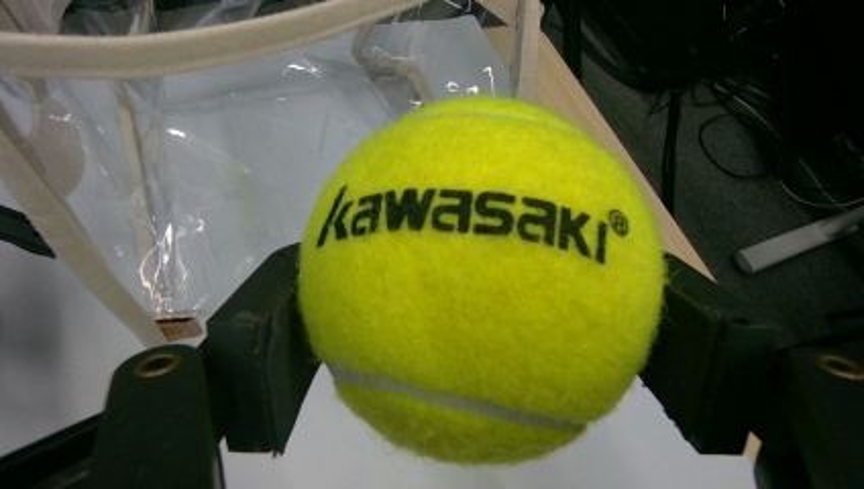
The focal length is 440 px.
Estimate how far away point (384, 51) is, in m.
0.388
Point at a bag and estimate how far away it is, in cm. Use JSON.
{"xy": [188, 111], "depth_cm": 35.4}
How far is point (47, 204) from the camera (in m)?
0.142
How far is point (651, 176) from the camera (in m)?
1.352
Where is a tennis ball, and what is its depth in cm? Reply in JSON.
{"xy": [481, 292], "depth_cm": 5.9}
